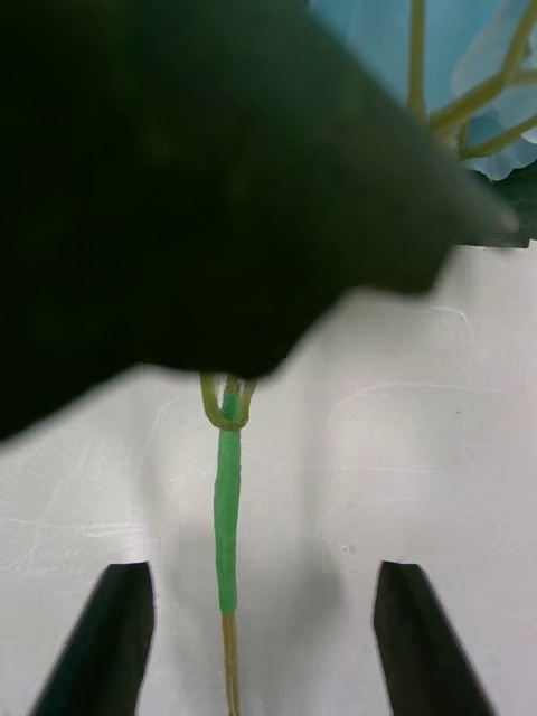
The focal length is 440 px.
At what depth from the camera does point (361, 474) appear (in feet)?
0.41

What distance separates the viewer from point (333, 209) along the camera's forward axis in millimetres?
113

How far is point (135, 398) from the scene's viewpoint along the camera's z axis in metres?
0.12

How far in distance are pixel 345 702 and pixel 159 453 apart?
0.299 feet

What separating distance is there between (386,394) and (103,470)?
0.08 meters

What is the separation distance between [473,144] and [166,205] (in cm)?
8.4

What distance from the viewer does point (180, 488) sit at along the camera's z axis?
12.3cm

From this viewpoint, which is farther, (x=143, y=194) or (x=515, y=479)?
(x=515, y=479)

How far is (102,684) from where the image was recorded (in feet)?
0.23

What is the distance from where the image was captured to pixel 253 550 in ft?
0.41

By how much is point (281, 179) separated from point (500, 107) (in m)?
0.06

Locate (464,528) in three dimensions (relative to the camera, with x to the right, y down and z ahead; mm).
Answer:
(58, 50, 128)

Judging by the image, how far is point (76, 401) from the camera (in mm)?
120

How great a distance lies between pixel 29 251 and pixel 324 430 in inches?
3.47

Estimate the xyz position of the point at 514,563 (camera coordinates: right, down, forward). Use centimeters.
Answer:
(7.3, 6.1, 12.9)

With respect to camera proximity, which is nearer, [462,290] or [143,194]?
[143,194]

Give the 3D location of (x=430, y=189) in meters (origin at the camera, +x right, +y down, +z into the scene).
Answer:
(0.044, -0.046, 0.118)

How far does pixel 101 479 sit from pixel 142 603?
0.129 feet

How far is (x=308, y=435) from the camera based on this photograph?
0.12 m

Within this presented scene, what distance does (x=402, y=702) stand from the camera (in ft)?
0.27
